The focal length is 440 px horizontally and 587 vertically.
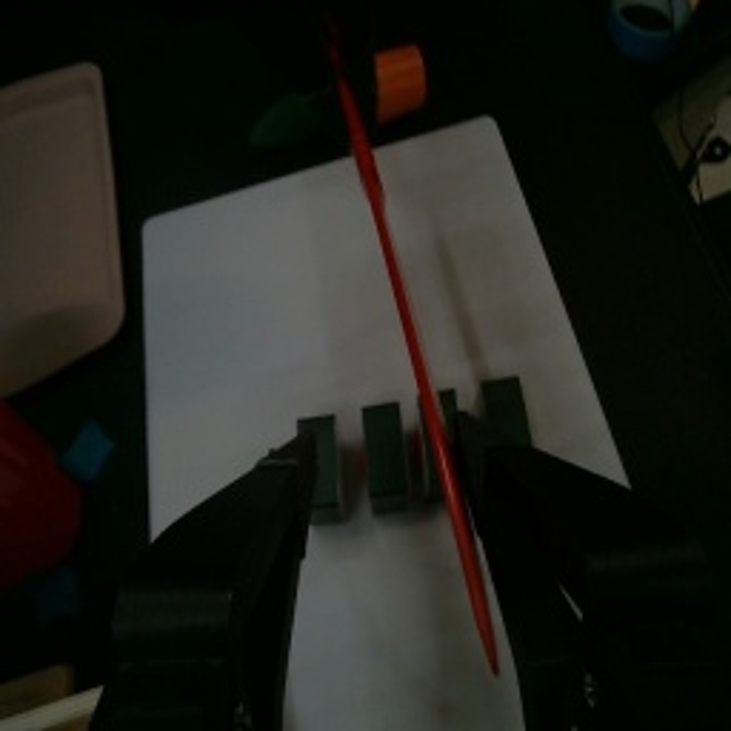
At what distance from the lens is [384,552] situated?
23.2 centimetres

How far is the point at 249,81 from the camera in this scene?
1.132ft

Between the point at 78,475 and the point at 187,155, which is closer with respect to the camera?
the point at 78,475

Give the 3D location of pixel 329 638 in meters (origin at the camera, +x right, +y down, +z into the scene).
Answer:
(-0.018, 0.100, 0.221)

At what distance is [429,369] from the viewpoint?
0.260 metres

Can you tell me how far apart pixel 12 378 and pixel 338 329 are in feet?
0.689

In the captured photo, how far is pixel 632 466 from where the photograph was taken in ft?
0.772

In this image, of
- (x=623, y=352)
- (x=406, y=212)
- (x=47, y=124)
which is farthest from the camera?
(x=47, y=124)

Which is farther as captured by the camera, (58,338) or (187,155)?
(187,155)

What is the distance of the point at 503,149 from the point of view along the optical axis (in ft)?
1.001

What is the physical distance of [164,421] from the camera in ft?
0.864

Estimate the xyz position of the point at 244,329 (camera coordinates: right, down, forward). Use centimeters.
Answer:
(-7.7, -2.1, 27.8)

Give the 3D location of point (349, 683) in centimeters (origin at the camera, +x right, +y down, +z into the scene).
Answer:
(-0.8, 11.4, 21.4)

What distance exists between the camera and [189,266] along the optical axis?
296mm

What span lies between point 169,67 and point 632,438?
39.4 centimetres

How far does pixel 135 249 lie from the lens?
0.999 feet

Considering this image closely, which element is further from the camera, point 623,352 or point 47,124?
point 47,124

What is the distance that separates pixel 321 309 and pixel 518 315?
0.397ft

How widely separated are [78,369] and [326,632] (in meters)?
0.200

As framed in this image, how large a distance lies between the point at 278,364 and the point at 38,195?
0.223m

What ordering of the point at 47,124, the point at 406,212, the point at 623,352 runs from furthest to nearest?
the point at 47,124 → the point at 406,212 → the point at 623,352

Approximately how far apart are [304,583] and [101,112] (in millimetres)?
318

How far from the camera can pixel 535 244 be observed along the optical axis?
0.281 m
